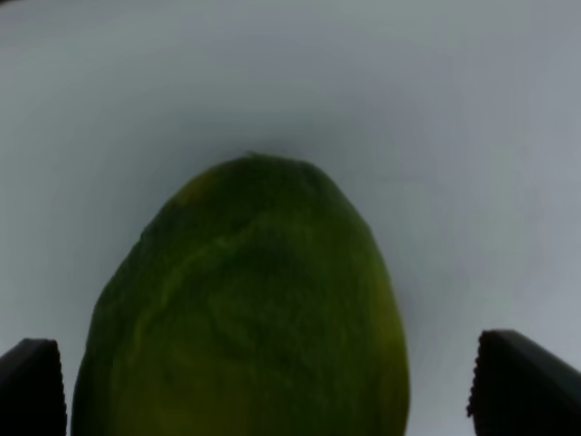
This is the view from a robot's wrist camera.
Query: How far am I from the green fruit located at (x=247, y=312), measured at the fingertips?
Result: 3.0 cm in a straight line.
